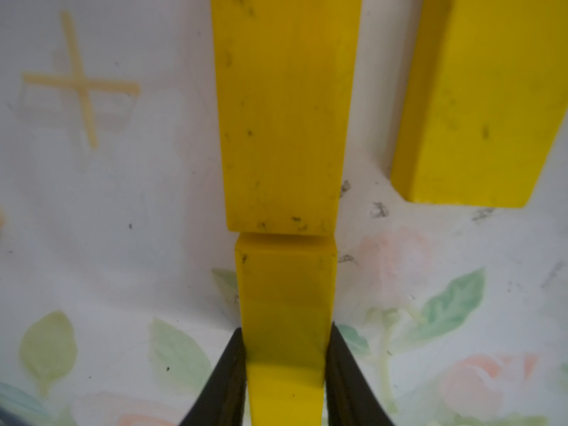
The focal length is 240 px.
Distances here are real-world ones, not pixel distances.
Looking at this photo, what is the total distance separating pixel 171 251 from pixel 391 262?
79mm

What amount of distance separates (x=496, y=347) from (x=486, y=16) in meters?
0.111

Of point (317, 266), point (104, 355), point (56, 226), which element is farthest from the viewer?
point (104, 355)

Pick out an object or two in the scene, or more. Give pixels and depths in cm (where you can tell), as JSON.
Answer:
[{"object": "stem", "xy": [278, 129]}, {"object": "bar", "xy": [287, 288], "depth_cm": 7.1}]

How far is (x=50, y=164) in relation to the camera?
7.8 centimetres

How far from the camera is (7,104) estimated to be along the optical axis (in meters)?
0.071

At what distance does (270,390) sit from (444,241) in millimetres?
79

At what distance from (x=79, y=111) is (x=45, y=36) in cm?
1.8

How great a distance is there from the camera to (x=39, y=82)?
0.068 meters

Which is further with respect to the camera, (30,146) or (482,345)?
(482,345)

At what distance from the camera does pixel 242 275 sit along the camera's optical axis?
0.230 ft

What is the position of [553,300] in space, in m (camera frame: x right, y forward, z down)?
(0.097, 0.085, 0.029)

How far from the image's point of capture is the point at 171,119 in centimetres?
6.9

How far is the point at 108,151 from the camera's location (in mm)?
75

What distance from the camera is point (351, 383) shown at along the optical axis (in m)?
0.067

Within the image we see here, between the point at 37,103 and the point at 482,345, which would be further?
the point at 482,345

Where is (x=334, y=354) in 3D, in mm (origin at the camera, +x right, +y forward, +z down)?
(17, 79, 43)

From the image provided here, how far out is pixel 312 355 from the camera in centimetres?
8.2
